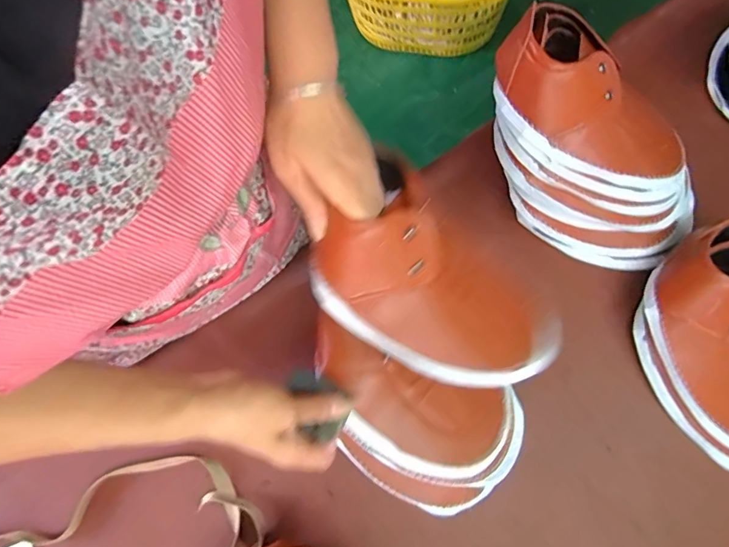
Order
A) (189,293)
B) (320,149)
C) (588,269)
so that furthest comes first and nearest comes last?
(588,269) > (189,293) > (320,149)

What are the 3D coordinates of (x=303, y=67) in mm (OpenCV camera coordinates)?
(-44, -152, 327)

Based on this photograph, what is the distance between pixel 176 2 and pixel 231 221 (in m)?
0.210

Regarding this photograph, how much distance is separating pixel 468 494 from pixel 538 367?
7.56 inches

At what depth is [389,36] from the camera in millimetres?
1477

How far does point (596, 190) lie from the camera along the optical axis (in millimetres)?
477

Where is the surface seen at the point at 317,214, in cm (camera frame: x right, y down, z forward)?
(-3.8, -5.0, 37.4)

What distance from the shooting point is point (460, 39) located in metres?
1.431

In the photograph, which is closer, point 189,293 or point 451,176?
point 189,293

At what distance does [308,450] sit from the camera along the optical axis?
406 mm

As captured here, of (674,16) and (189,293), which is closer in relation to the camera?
(189,293)

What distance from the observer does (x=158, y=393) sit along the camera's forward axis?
373 millimetres

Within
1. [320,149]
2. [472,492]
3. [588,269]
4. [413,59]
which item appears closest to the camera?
[320,149]

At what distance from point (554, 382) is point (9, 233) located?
53.1 centimetres

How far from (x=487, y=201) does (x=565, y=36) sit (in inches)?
8.18

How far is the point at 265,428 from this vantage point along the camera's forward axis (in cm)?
37.9

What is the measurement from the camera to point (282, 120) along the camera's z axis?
0.334 metres

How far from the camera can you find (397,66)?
5.033ft

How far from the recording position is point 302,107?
0.332 m

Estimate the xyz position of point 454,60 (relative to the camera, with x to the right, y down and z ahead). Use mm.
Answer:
(315, -739, 1513)

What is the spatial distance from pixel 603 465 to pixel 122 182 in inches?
21.78

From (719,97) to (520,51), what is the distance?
1.268ft

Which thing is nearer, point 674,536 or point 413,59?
point 674,536
